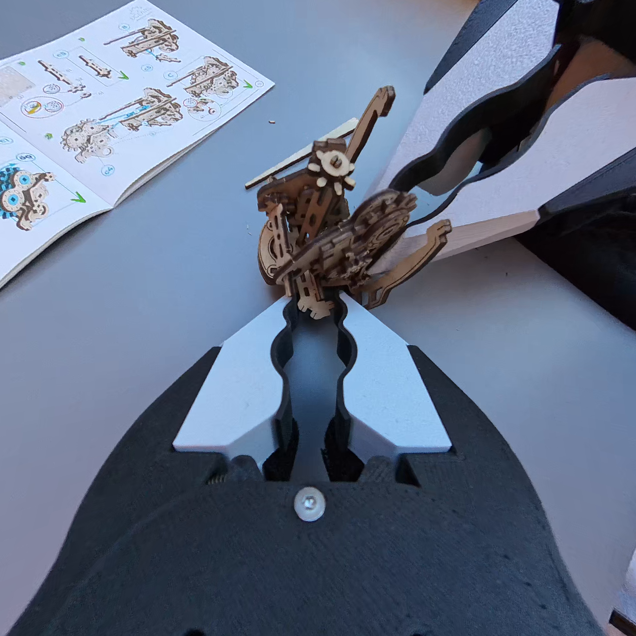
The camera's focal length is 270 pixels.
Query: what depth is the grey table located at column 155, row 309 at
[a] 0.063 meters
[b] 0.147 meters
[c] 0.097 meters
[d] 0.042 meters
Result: [b]
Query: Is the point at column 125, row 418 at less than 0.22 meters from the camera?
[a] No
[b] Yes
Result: [b]
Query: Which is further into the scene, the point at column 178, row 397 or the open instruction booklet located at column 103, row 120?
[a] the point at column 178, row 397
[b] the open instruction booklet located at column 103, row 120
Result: [b]
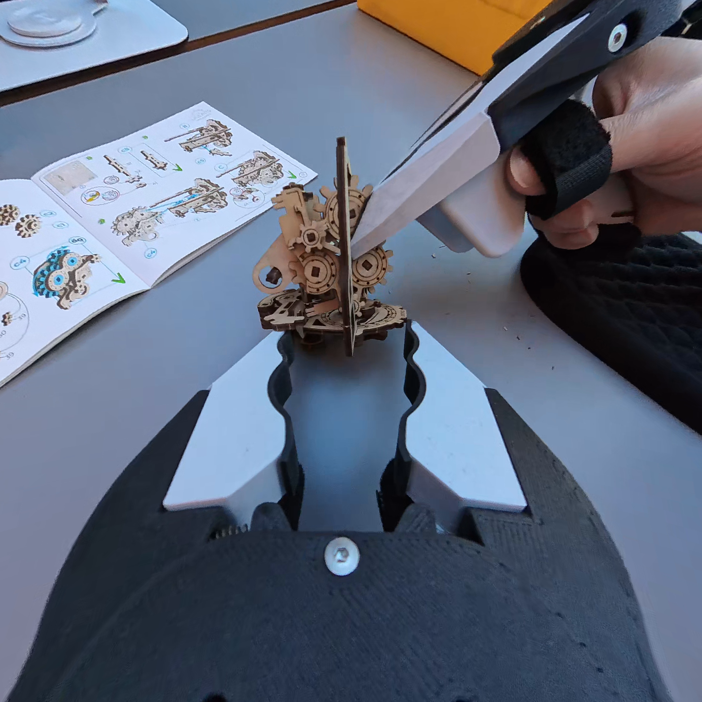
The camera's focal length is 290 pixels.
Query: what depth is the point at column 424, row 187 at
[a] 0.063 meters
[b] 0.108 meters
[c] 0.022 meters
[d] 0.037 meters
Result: [b]
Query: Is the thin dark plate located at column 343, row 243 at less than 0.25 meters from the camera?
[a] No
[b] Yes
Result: [b]
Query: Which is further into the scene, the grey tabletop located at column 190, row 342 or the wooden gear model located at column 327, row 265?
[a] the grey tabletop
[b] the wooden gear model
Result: [a]
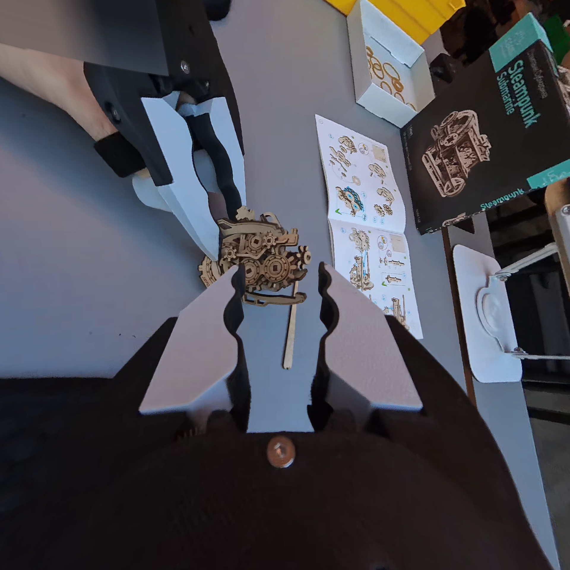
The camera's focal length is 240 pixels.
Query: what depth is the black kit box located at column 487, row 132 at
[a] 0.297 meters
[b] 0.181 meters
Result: [a]
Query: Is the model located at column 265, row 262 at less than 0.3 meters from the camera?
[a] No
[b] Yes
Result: [b]
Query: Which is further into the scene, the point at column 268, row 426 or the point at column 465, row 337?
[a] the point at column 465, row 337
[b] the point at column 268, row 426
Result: [a]
